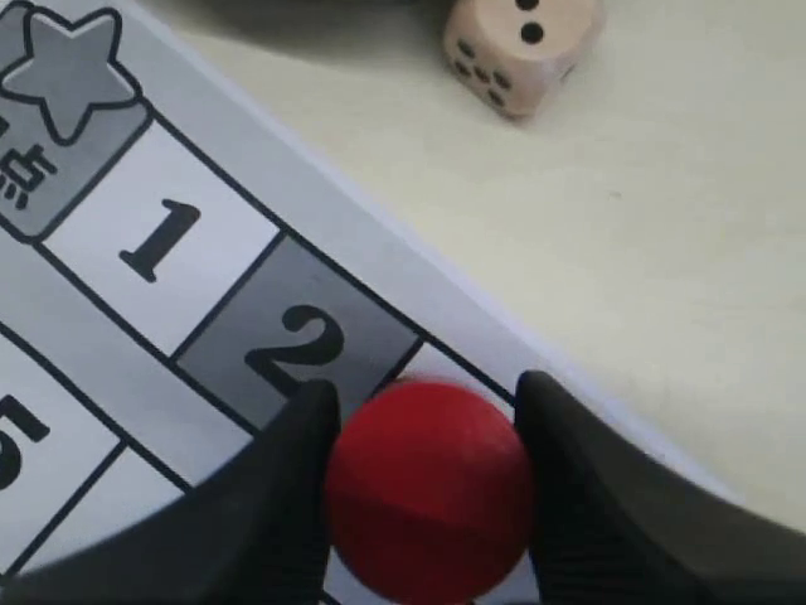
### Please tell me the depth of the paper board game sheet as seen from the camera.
~16.2 centimetres

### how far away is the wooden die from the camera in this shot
~13.9 centimetres

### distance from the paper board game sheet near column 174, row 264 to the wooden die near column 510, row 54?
~9.8 centimetres

